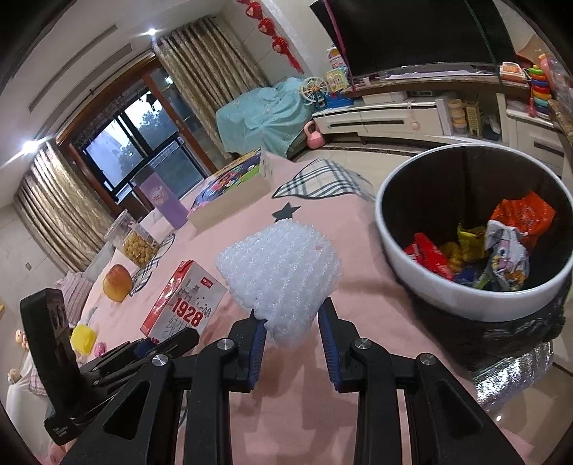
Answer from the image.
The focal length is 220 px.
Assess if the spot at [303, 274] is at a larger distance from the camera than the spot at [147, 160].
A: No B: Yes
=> A
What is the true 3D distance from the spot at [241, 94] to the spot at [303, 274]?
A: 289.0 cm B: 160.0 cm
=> A
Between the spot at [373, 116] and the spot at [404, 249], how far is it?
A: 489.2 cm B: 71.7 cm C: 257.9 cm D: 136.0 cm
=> D
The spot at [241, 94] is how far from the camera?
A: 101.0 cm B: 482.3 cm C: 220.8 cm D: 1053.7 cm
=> C
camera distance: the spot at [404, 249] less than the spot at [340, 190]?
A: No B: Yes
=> B
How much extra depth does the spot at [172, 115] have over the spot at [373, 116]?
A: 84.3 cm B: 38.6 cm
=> A
